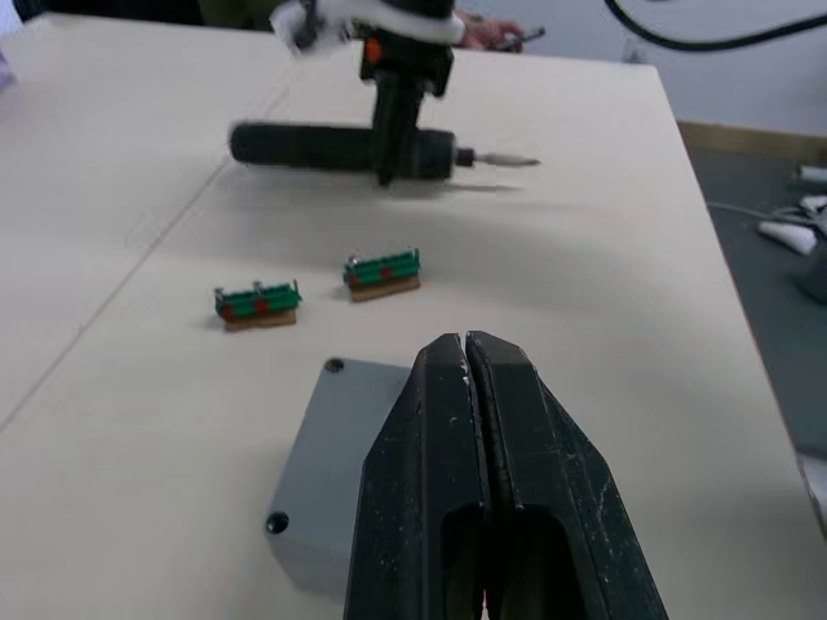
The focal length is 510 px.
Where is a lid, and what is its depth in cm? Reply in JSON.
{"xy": [346, 446], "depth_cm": 18.7}
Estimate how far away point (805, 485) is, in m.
0.240
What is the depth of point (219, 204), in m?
0.394
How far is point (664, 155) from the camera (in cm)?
45.9
